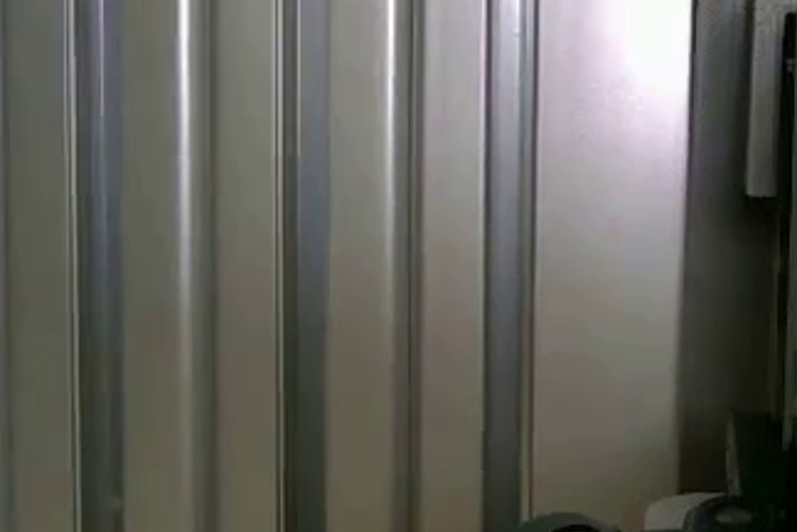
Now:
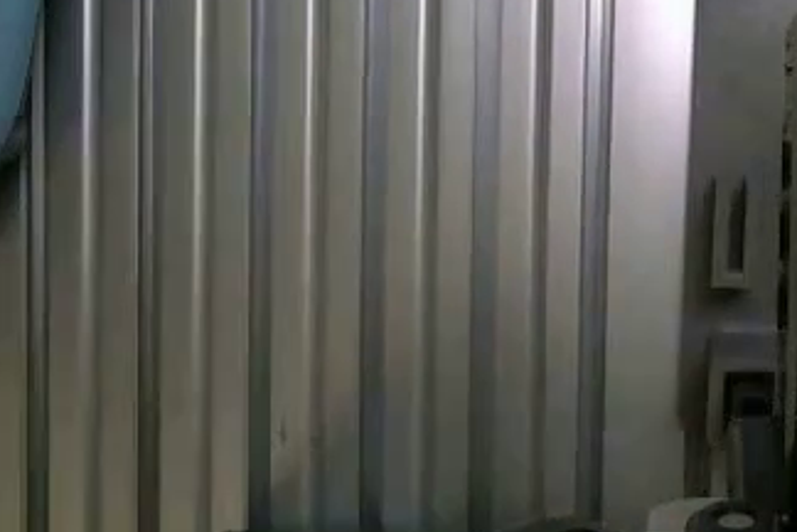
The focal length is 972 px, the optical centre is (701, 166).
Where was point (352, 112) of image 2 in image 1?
[59, 450]
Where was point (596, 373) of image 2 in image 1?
out of view
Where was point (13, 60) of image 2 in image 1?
out of view
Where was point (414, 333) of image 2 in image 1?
out of view
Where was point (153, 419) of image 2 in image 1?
out of view
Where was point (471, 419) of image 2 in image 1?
out of view
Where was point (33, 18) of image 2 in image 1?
out of view
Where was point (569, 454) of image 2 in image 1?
out of view
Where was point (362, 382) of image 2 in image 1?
out of view
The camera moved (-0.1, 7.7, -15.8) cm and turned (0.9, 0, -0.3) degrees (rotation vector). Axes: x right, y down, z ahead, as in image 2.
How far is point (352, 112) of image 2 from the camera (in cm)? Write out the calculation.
Same point in image 1: (59, 450)
Lens distortion: too large to triangulate
Depth ~ 34.4 cm
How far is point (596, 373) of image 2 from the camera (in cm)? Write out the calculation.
Same point in image 1: out of view, so can't triangulate
Depth ~ 34.8 cm
